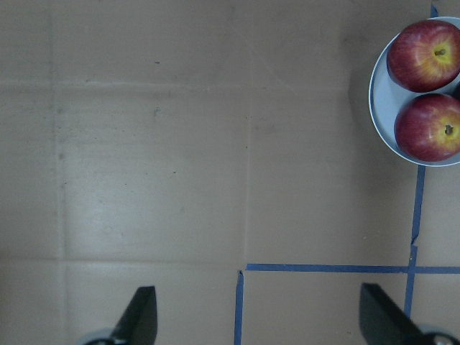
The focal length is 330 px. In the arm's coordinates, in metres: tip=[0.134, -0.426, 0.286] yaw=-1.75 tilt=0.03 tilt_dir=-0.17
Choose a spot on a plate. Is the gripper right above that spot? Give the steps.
Plate: at (387, 96)
Where the gripper would land: (241, 203)
Offset right in the picture ≈ 0.188 m
Offset up in the picture ≈ 0.137 m
Picture right, in the arm's axes = (cos(yaw), sin(yaw)) = (cos(-1.75), sin(-1.75)) = (-0.178, -0.984)
Picture up, in the arm's axes = (-sin(yaw), cos(yaw)) = (0.984, -0.178)
Move = offset right × picture right + offset up × picture up = 0.188 × (-0.178, -0.984) + 0.137 × (0.984, -0.178) = (0.101, -0.209) m
New position = tip + move = (0.134, -0.426) + (0.101, -0.209) = (0.235, -0.635) m
Distance to move = √(0.101² + (-0.209)²) = 0.232 m
Lined up (within 0.02 m)? 0.232 ≥ 0.02, so no
